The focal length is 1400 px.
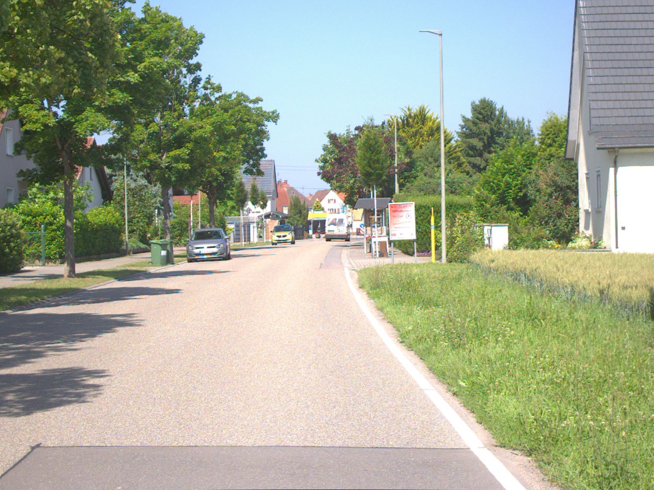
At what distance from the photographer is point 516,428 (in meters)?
9.95

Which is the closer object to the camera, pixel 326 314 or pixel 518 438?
pixel 518 438

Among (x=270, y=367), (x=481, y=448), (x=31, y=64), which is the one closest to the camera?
(x=481, y=448)

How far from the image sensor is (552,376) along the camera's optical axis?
12.2 metres

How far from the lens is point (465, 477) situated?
27.8 feet

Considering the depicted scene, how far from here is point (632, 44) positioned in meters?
49.9

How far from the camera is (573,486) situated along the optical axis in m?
7.80

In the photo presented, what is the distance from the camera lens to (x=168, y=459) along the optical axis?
9086 mm

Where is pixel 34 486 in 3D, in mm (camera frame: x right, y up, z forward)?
(-1681, -1383, 8041)

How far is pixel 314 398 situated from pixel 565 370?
219 cm

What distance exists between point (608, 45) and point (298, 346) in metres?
35.5

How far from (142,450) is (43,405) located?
2.53m

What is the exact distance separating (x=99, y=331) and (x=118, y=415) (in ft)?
29.2

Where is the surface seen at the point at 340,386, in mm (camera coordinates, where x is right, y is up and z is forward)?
(126, -1307, 12987)

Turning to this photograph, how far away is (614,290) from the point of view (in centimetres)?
2119

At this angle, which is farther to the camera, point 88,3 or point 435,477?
point 88,3

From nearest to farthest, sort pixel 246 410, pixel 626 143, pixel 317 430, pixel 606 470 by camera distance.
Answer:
pixel 606 470, pixel 317 430, pixel 246 410, pixel 626 143

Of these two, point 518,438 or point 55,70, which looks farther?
point 55,70

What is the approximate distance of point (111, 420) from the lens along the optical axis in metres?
10.7

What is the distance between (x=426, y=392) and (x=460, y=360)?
53.1 inches

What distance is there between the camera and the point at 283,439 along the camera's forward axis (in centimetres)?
977

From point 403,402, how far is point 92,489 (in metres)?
4.50

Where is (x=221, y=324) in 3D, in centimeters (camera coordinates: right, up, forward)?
(-152, -114, 2022)
